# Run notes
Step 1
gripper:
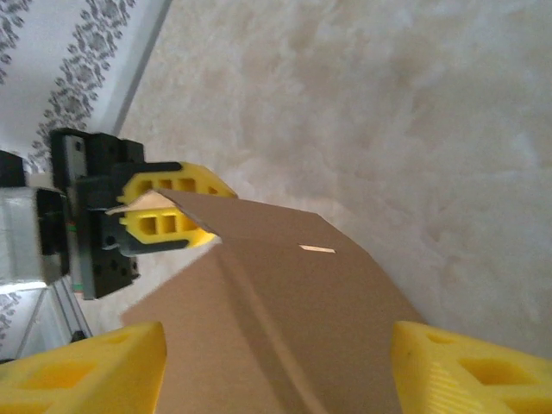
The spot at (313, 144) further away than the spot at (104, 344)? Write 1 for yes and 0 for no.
1
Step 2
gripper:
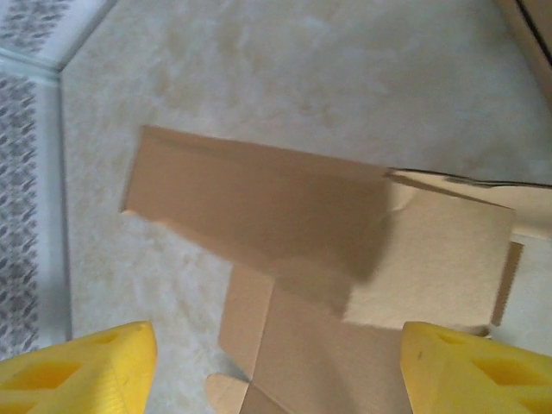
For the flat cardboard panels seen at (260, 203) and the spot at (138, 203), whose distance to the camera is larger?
spot at (138, 203)
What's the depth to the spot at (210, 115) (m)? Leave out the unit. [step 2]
0.389
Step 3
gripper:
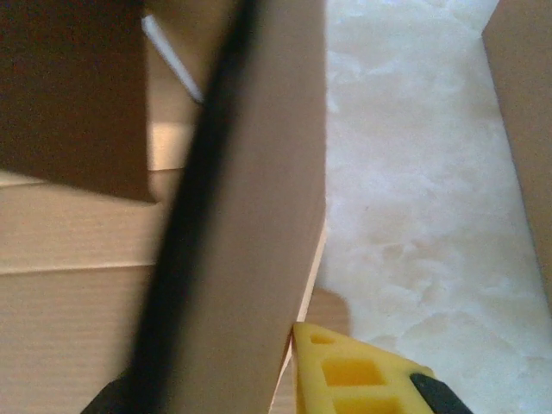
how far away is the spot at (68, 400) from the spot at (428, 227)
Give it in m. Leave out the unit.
0.187
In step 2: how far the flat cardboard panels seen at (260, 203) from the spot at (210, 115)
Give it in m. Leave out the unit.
0.291
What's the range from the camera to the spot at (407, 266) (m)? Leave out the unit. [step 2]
0.107
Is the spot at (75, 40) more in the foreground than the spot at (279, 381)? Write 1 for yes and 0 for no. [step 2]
0
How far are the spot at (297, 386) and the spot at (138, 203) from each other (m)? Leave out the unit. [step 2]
0.215
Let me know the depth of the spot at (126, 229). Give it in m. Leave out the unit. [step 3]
0.178
